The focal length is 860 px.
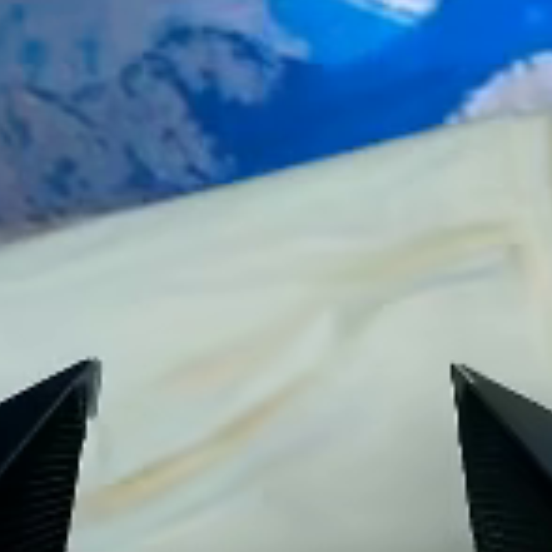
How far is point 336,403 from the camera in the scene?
311mm

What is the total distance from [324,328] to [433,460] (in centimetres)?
5.9

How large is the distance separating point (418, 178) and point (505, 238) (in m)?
0.03

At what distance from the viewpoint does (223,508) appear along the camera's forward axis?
339 millimetres

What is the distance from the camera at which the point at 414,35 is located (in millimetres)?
278

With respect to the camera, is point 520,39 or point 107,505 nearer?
point 520,39

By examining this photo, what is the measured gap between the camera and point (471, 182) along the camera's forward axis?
277 millimetres

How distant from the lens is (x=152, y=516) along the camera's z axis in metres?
0.35

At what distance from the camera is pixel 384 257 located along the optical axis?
0.963 feet

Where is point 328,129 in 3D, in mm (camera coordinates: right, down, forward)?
(18, -51, 298)

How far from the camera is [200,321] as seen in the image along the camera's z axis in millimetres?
328

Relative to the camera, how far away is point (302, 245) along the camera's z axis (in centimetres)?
30.6

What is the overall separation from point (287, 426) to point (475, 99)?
13.5cm

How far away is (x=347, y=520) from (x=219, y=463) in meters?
0.06

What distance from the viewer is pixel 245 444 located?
330mm

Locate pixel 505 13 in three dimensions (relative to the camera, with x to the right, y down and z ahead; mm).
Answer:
(69, -80, 263)

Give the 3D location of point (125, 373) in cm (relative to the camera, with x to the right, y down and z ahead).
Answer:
(-6.0, 3.9, 34.5)

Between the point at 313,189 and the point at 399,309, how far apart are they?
0.05 meters

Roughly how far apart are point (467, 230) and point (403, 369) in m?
0.05
